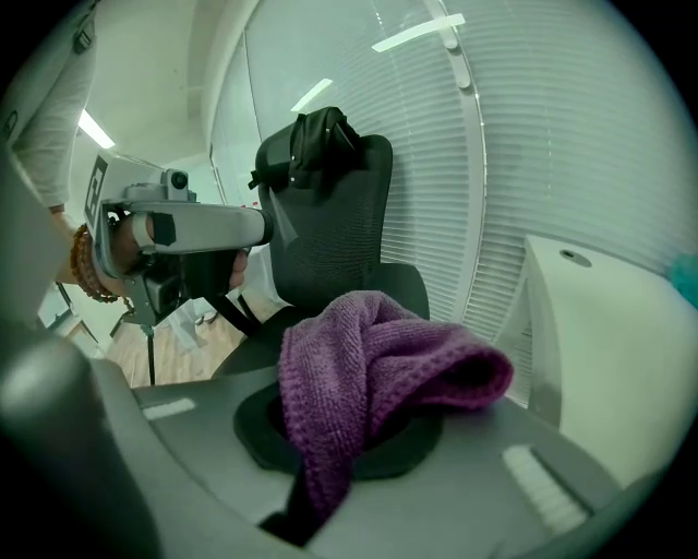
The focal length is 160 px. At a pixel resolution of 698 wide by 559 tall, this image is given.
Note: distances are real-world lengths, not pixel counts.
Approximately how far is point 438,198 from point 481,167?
0.137 metres

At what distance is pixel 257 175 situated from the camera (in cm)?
50.1

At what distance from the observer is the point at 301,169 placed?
0.430 metres

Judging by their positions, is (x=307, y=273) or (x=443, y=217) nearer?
(x=443, y=217)

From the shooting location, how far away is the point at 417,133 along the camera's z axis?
34.3 centimetres

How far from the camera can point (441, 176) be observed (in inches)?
14.22

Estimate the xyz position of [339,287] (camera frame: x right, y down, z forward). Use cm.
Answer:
(-1.6, 4.6, 56.4)

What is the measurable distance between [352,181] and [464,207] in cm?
31.4

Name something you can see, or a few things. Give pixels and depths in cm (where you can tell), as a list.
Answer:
- black garment [321,138]: 35.9 cm
- cloth [372,370]

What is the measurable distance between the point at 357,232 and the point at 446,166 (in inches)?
11.96

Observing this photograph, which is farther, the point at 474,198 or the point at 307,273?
the point at 307,273

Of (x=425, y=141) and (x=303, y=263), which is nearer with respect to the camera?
(x=425, y=141)

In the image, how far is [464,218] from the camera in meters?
0.366

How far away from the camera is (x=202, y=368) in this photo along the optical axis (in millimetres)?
988

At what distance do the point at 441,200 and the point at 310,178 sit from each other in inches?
14.82

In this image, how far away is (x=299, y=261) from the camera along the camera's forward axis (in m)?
0.585

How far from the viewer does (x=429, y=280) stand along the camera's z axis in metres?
0.526

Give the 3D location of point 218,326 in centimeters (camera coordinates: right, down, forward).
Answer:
(-132.5, 55.6, 145.4)
